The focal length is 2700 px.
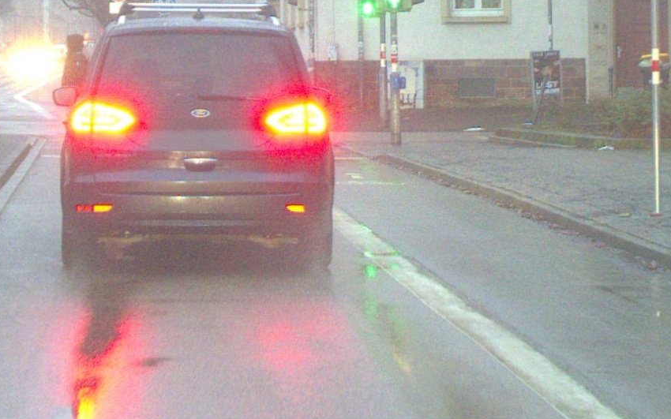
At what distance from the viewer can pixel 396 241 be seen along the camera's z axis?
20.4 m

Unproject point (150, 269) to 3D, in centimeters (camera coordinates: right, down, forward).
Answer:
(-120, 38, 1760)

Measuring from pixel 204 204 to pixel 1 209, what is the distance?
7.11 meters

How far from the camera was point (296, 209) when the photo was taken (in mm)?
17369

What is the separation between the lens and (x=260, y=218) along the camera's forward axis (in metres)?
17.3

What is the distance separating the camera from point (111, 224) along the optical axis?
56.4 ft

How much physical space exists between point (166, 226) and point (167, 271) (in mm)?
289

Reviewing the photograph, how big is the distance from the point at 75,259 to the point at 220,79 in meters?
1.65

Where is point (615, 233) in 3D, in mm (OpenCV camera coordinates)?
(2319, 196, 22450)

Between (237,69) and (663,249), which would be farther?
(663,249)

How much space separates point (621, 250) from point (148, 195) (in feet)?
21.0

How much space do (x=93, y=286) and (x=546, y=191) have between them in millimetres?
9666

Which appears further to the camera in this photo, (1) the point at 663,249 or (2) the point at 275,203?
(1) the point at 663,249

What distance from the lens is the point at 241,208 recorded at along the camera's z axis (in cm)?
1726

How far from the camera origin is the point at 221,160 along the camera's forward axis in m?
17.2

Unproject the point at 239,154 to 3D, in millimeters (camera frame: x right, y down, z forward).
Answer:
(-614, -351, 17279)

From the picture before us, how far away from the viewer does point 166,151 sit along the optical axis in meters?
17.3

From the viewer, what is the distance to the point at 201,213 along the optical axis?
56.5 ft

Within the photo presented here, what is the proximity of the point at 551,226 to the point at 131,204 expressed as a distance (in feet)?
20.2

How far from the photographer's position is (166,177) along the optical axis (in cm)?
1720

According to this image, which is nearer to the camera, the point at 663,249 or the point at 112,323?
the point at 112,323
